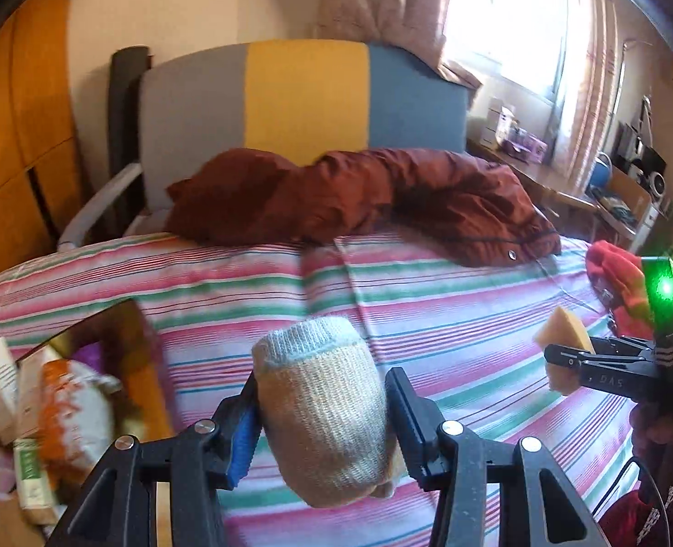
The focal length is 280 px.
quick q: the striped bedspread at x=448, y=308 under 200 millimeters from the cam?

nope

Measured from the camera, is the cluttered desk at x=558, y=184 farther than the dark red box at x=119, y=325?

yep

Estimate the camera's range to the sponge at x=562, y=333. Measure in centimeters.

Somewhere near 21.0 centimeters.

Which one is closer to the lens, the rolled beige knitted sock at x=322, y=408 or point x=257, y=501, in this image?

The rolled beige knitted sock at x=322, y=408, I think.

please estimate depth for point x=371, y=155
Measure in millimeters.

Estimated at 350 millimeters.

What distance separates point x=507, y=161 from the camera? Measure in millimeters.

That's 890 millimeters.

